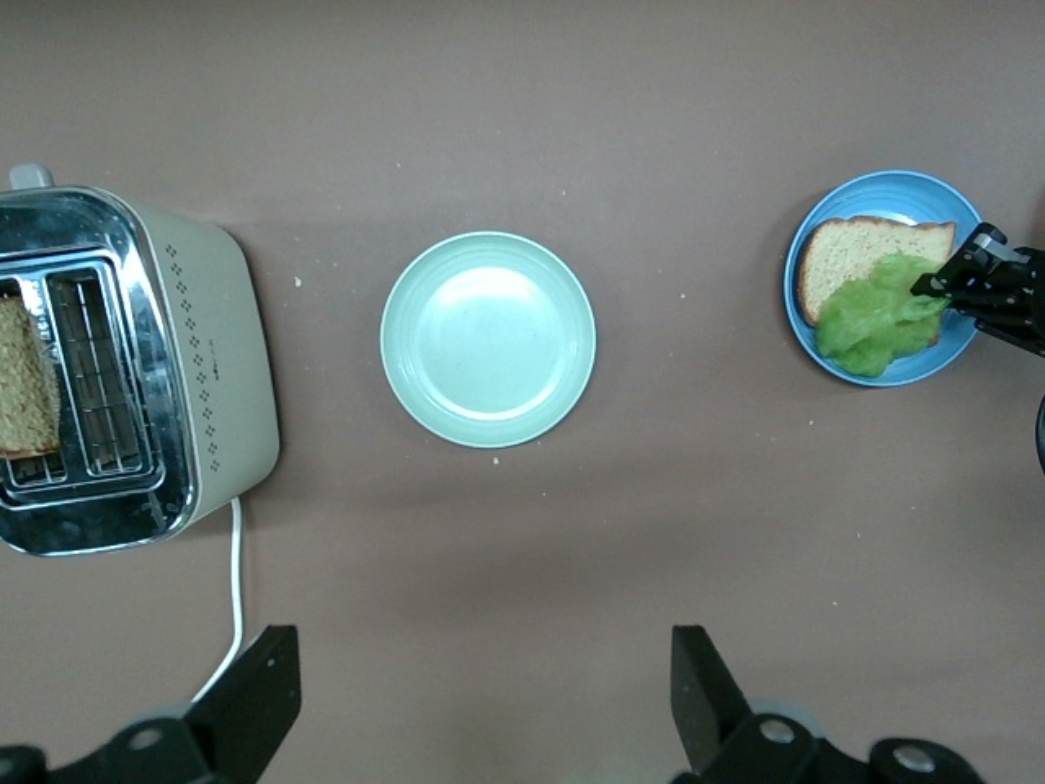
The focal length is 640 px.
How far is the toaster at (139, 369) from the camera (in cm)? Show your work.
True span ≈ 23.7 cm
Edges: (139, 204), (139, 544)
Span in pixels = 544 − 204 = 340 px
Distance from the camera = focal length × true span ÷ span in pixels = 640 × 23.7 ÷ 340 = 44.6 cm
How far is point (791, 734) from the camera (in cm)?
10.2
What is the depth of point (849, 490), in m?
0.64
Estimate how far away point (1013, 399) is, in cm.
63.1
